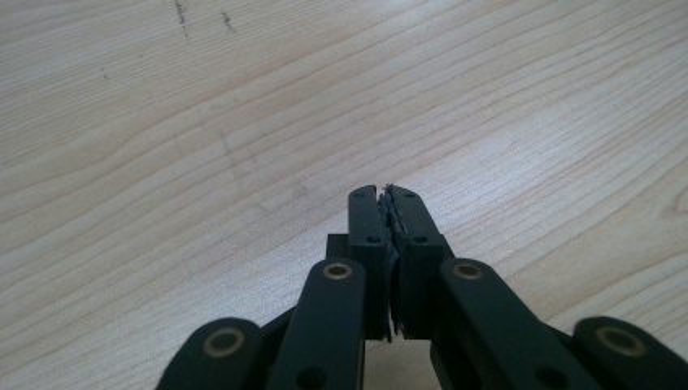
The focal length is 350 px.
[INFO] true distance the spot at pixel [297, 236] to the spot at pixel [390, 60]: 3 inches
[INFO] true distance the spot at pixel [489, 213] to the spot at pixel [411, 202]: 2 inches
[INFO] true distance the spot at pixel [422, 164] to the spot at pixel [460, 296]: 3 inches
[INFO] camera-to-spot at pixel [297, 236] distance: 5 inches
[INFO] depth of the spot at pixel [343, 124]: 6 inches
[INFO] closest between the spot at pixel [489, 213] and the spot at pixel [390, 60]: the spot at pixel [489, 213]
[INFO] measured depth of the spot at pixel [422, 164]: 5 inches
